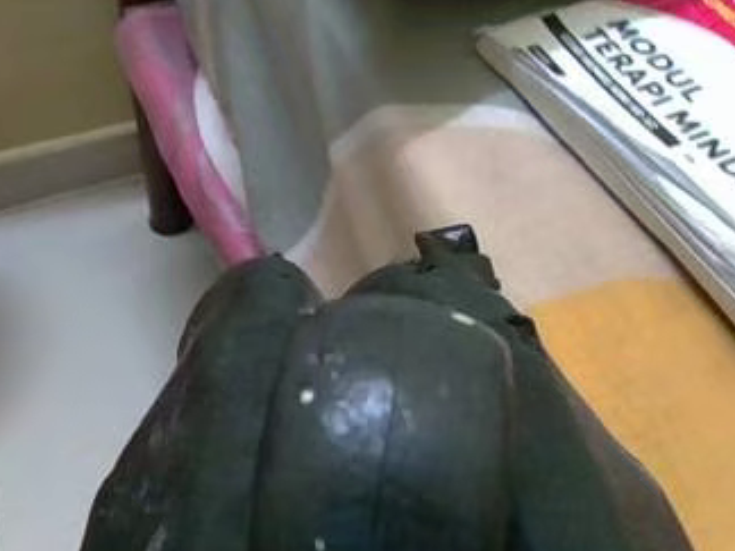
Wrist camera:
depth at the point at (330, 114): 485 mm
distance the point at (330, 114) to the point at (132, 51): 380 mm
farther one between the point at (266, 137) and the point at (132, 51): The point at (132, 51)
dist the point at (255, 150) to the point at (266, 137): 21 mm
depth margin the point at (23, 51) over the point at (504, 177): 534 mm
camera depth of the point at (255, 150): 604 mm
